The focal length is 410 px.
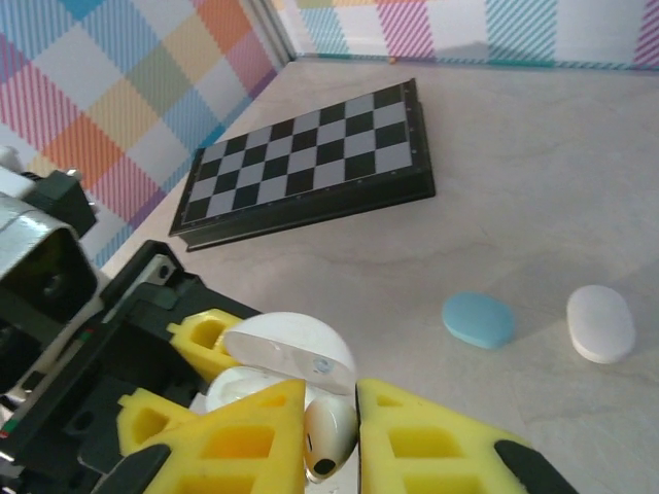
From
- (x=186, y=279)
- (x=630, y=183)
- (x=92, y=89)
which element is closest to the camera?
(x=186, y=279)

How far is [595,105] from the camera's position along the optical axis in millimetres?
453

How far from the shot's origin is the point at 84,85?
608 millimetres

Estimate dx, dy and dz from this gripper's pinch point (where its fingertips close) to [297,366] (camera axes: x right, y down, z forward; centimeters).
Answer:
(-1.0, 0.3, 3.8)

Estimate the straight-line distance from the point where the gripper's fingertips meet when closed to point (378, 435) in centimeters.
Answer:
2.9

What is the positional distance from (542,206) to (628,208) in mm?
72

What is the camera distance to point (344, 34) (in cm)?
71.7

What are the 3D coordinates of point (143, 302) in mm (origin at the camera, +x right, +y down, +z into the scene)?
(-69, 21, 154)

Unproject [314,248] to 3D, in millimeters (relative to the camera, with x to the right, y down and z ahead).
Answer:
(-12, 0, 494)

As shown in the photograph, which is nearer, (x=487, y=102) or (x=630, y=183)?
(x=630, y=183)

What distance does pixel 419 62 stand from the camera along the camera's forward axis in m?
0.653

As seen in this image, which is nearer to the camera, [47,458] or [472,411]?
[47,458]

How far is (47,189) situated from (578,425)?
354 millimetres

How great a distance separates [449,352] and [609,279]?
0.149 meters

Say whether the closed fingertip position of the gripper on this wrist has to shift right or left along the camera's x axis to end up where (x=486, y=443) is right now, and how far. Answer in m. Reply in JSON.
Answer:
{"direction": "right", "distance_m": 0.024}

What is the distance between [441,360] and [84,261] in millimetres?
312

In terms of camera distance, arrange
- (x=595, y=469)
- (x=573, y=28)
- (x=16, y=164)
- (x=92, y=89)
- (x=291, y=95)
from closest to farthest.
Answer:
1. (x=16, y=164)
2. (x=595, y=469)
3. (x=573, y=28)
4. (x=92, y=89)
5. (x=291, y=95)

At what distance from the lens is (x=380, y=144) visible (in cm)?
49.3

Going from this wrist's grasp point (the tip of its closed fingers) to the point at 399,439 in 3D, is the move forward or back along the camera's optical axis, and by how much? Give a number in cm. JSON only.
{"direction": "back", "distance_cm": 2.4}

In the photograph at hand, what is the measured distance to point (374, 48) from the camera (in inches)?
27.59

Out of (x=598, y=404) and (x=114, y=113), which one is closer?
(x=598, y=404)

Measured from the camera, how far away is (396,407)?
75 millimetres

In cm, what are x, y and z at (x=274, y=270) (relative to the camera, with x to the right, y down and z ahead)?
(-6.2, 2.7, 49.9)

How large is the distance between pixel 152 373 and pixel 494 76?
0.562 m

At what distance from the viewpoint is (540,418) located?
307 mm

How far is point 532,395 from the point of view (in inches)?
12.50

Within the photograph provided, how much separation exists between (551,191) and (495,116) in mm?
141
